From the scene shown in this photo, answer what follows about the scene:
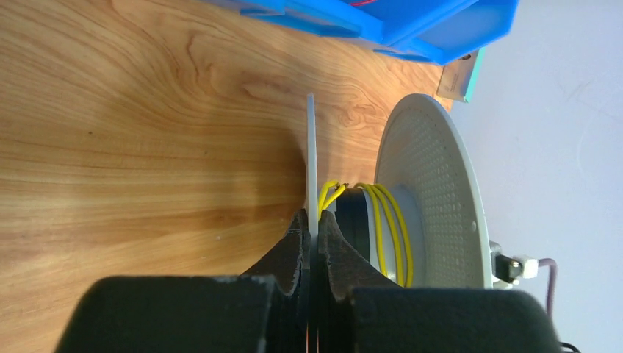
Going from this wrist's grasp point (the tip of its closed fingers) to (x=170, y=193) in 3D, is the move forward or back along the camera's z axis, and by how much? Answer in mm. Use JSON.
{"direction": "forward", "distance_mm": 36}

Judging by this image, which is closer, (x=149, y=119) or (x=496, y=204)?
(x=149, y=119)

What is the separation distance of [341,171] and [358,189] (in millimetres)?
155

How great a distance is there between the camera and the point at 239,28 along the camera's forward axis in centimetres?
19.2

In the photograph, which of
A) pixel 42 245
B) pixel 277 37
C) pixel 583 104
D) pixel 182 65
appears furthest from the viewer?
pixel 583 104

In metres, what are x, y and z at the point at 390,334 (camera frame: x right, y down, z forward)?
(0.007, 0.015, 0.031)

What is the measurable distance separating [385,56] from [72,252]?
33.0cm

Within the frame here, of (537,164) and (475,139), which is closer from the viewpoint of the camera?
(537,164)

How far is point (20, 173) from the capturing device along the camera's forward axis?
127 millimetres

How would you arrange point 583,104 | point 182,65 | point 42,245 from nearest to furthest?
point 42,245, point 182,65, point 583,104

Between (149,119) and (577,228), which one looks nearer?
(149,119)

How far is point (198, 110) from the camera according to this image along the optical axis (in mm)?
185

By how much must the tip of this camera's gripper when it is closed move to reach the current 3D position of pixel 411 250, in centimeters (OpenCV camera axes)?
(5.0, 1.9, 1.4)

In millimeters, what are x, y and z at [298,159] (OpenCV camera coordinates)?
(-16, -17, 277)

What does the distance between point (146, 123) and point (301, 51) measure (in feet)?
0.426

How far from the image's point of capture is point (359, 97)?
1.092ft

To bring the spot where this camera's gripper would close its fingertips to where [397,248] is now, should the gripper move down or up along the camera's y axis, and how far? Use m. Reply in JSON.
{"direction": "down", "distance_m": 0.019}

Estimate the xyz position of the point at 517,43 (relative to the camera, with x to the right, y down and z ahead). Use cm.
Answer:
(41.1, -28.0, 64.4)

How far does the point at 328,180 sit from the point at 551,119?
1.783 feet

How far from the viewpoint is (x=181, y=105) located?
0.175m

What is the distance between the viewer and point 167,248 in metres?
0.194

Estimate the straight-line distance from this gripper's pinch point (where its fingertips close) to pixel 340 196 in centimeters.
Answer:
3.9

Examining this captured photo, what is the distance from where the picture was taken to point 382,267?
162mm

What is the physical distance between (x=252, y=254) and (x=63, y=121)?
6.45 inches

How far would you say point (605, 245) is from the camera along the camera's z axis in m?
0.574

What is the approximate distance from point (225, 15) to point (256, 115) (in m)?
0.066

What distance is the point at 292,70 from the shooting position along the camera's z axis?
23.9cm
